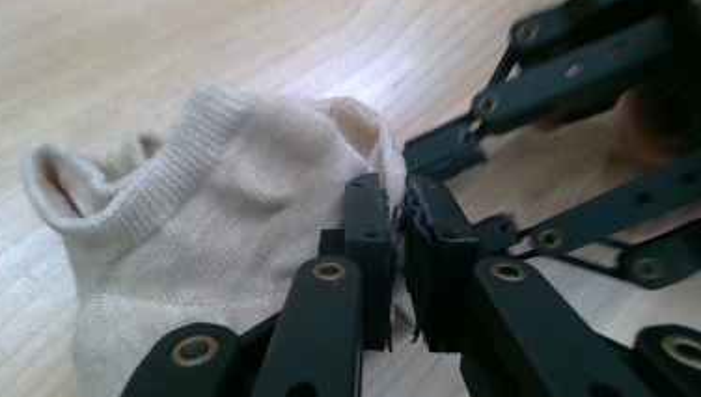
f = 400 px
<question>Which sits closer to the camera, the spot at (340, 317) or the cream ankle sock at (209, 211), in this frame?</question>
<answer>The spot at (340, 317), I think.</answer>
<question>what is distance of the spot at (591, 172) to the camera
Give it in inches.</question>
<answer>It's about 7.0 in away.</answer>
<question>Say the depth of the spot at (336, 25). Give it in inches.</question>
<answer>I'd estimate 6.3 in.</answer>
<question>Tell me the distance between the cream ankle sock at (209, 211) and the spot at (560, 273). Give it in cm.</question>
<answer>Just about 13.7 cm.</answer>
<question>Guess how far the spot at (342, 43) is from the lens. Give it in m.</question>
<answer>Close to 0.159 m.</answer>
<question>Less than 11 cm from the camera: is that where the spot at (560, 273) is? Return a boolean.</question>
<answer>False</answer>
